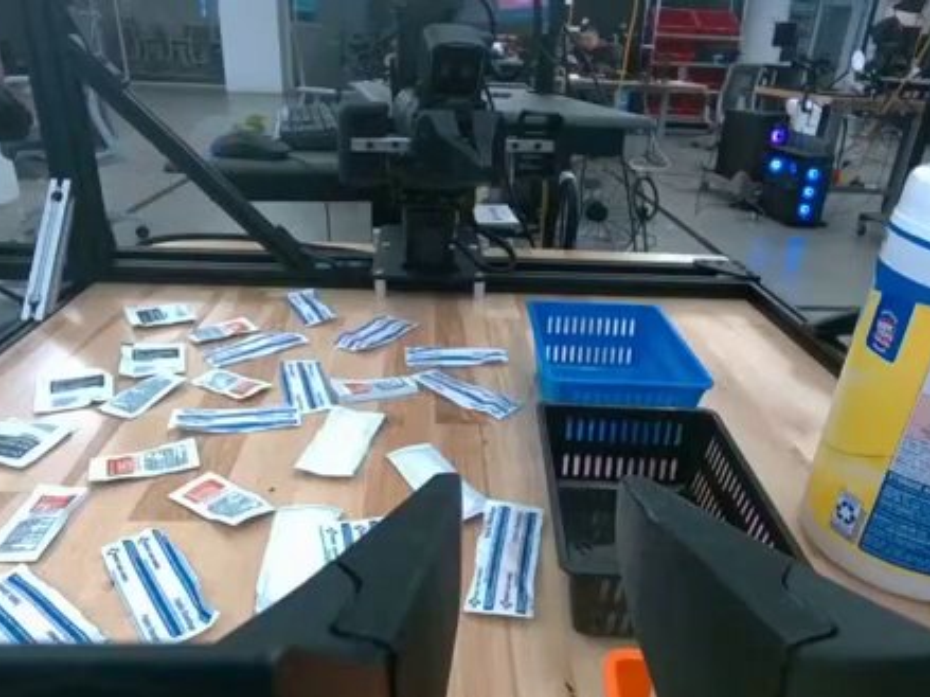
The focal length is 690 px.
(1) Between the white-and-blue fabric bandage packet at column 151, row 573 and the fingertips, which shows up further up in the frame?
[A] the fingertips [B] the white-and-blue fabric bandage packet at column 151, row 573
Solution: A
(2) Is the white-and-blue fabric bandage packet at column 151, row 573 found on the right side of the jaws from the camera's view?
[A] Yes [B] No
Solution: B
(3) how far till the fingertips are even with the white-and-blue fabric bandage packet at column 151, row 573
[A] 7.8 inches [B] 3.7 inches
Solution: A
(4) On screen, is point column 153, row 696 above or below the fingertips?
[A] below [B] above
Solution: A
